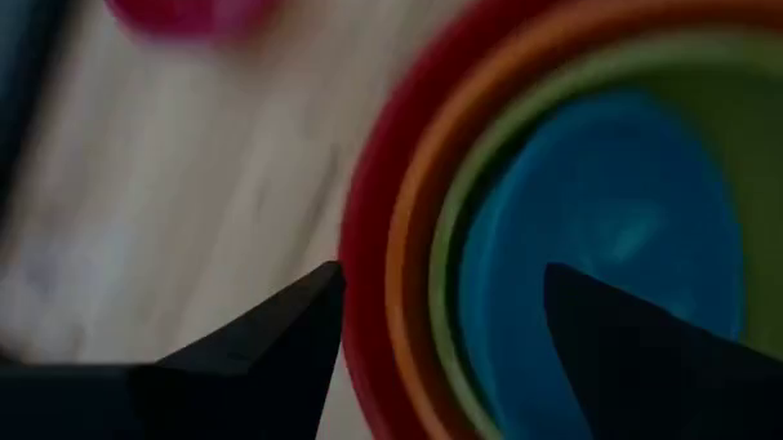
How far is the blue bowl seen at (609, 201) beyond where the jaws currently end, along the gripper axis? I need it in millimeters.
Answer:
75 mm
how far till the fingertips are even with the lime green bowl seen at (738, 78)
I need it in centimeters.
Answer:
6.8 cm
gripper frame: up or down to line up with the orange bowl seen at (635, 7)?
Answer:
up
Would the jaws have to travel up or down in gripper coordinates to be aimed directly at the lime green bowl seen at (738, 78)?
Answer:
up
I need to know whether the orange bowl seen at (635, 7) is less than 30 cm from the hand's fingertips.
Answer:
yes
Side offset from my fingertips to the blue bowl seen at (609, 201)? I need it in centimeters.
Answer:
right by 7.3 cm
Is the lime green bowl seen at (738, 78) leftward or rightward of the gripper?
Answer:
right
